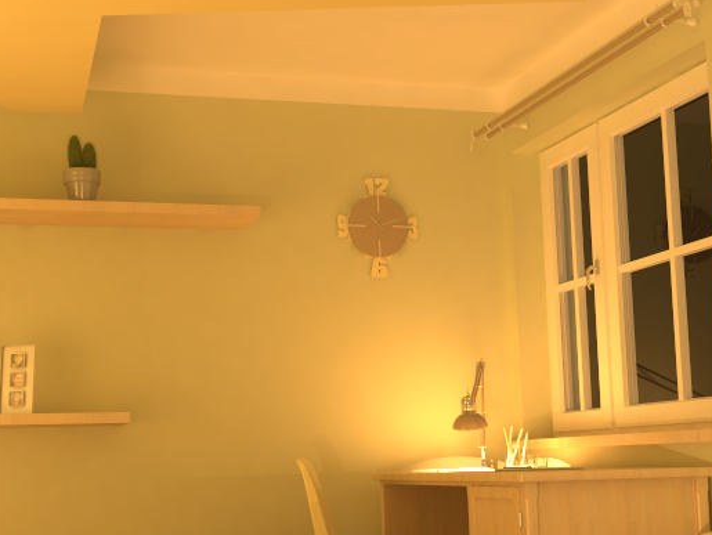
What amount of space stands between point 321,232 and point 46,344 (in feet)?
4.06

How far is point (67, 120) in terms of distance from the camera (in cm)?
494

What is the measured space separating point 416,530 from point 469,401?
603 mm

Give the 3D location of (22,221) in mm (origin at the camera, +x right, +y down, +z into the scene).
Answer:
(-1304, -178, 4759)

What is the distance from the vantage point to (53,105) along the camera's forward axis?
4682 millimetres

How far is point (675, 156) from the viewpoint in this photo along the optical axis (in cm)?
450

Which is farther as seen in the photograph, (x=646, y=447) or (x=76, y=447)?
(x=76, y=447)

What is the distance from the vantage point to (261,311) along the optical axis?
5.06m

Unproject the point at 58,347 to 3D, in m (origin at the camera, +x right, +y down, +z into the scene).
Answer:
(-1.17, 0.32, 4.78)

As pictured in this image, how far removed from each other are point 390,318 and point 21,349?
1.56m

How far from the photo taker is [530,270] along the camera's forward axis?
541cm

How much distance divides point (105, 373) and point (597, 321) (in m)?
1.97

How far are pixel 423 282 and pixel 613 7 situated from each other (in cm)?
140

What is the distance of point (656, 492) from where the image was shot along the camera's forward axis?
12.6 ft

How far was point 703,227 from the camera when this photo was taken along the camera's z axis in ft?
14.2

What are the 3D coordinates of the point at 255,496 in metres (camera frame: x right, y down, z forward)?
(-0.41, 0.93, 4.93)

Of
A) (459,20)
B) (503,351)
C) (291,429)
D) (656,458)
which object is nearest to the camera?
(656,458)

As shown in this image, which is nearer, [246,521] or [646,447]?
[646,447]

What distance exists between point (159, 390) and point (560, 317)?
1.74m

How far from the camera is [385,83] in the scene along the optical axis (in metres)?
5.39

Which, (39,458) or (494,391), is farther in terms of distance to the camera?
(494,391)

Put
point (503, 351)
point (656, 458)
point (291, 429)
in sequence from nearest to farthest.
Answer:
point (656, 458) → point (291, 429) → point (503, 351)

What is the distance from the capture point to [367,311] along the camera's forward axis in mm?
5203
